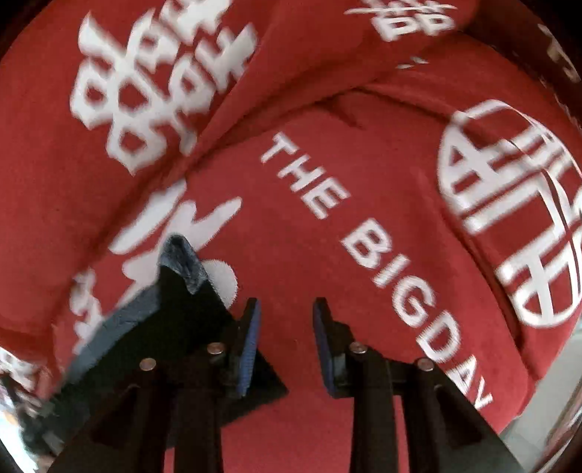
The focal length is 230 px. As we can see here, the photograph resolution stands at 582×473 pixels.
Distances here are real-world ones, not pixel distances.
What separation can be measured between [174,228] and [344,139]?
0.712 ft

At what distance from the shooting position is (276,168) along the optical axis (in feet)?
0.775

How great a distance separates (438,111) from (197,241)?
1.070ft

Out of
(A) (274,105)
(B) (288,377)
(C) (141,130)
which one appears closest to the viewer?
(B) (288,377)

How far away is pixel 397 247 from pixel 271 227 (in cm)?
11.6

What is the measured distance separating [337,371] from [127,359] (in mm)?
258

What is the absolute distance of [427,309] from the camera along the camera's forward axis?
0.527 feet

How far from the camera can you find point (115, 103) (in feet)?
0.523

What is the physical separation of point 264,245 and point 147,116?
19.6 cm

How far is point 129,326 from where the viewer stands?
20.0cm

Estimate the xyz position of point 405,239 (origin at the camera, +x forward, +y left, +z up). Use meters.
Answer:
(0.184, -0.100, -0.002)

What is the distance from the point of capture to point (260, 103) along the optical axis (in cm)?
22.8

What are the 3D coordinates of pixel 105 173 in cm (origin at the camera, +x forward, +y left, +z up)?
(19.2, 21.2, 7.5)

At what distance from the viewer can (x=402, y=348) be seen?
15.4 centimetres

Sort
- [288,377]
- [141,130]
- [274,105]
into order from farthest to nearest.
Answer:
[274,105] > [141,130] > [288,377]

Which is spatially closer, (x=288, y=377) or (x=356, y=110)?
(x=288, y=377)

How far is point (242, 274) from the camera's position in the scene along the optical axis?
0.205 m

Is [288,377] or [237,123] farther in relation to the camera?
[237,123]

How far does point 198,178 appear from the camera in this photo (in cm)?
25.6

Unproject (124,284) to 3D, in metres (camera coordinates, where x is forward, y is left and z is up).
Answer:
(0.241, 0.220, -0.061)

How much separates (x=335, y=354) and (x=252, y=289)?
5.16 inches

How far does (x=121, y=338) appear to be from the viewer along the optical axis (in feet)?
0.649
